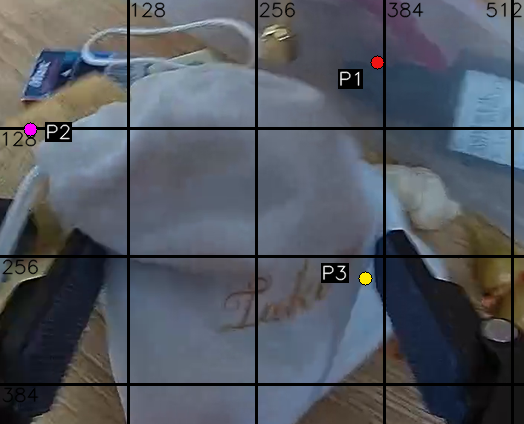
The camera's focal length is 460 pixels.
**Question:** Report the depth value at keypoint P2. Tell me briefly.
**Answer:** It's about 0.125 m away.

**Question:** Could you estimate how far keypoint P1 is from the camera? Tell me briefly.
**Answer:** Estimated at 0.136 m.

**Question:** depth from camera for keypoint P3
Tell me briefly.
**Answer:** 0.119 m or so.

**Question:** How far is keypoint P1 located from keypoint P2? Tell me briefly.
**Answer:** It's about 0.110 m.

